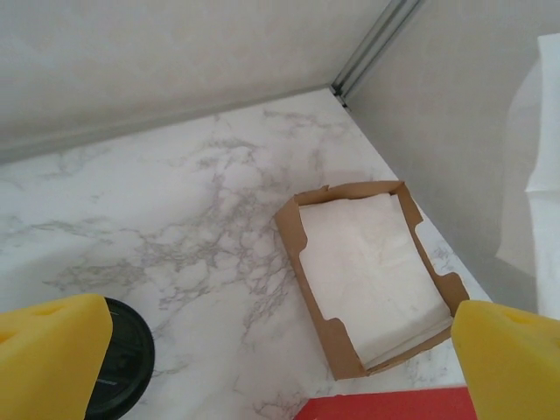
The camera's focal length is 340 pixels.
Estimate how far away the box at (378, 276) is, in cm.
40.2
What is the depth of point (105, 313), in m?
0.093
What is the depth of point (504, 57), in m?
0.484
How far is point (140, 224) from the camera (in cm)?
36.6
